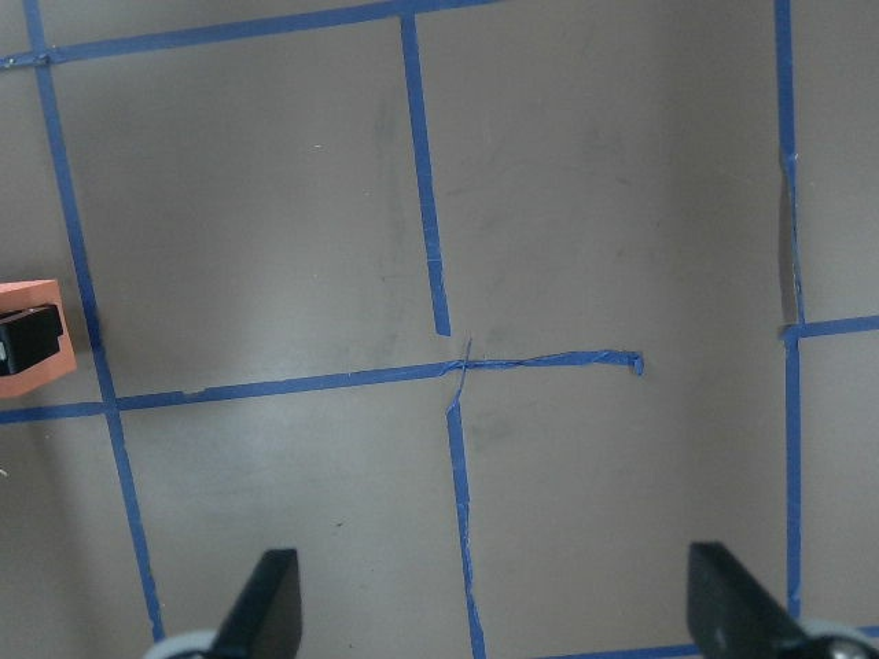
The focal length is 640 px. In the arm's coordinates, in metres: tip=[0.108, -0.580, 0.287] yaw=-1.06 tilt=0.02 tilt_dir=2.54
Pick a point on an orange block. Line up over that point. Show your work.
Orange block: at (19, 294)
Spot straight below the gripper: (471, 367)
Offset right in the picture: about -0.282 m
Offset up in the picture: about 0.059 m
Picture right, in the arm's axes = (cos(yaw), sin(yaw)) = (cos(-1.06), sin(-1.06)) = (0.489, -0.872)
Picture up, in the arm's axes = (-sin(yaw), cos(yaw)) = (0.872, 0.489)
Move = offset right * picture right + offset up * picture up = -0.282 * (0.489, -0.872) + 0.059 * (0.872, 0.489) = (-0.086, 0.275) m
Target = tip + move = (0.108, -0.580) + (-0.086, 0.275) = (0.022, -0.305) m
Distance to move = sqrt((-0.086)^2 + 0.275^2) = 0.288 m
Lined up to begin with (within 0.02 m)? 0.288 >= 0.02, so no
